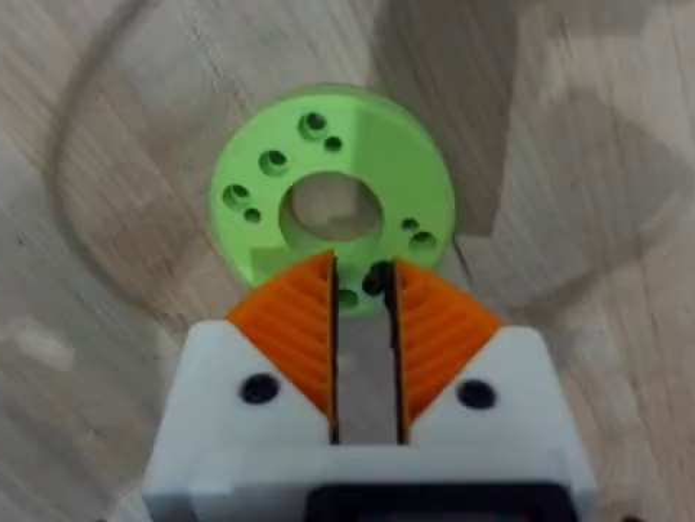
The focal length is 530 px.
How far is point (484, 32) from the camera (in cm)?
17.7
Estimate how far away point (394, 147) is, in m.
0.182
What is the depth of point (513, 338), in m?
0.159
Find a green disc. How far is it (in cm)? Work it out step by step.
Position in the image: (332, 129)
Edges: (220, 159), (451, 233)
Apparent span = sqrt((451 - 220)^2 + (233 - 159)^2) = 243 px
True span ≈ 8.6 cm
Distance = focal length * true span / apparent span = 530 * 8.6 / 243 = 18.8 cm
